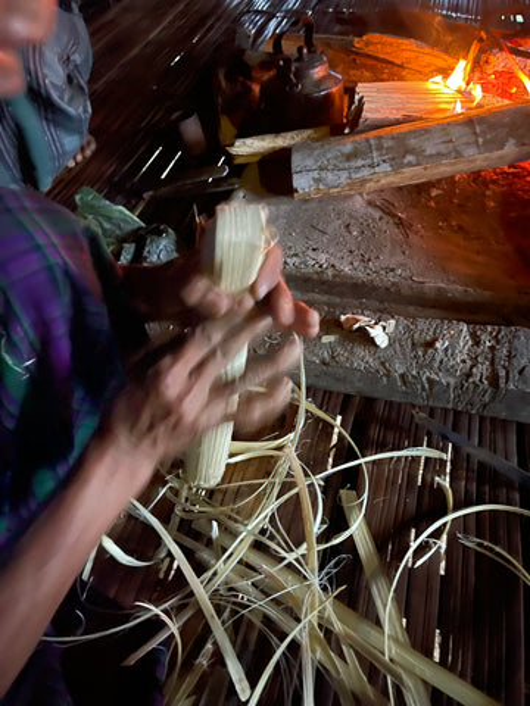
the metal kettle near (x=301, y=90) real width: 22.8 centimeters
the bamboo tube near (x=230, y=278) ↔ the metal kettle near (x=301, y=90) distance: 98.5 centimeters
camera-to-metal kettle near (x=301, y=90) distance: 159.0 centimeters
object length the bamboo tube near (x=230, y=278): 27.0 centimeters
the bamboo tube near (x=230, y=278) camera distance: 73.2 centimeters
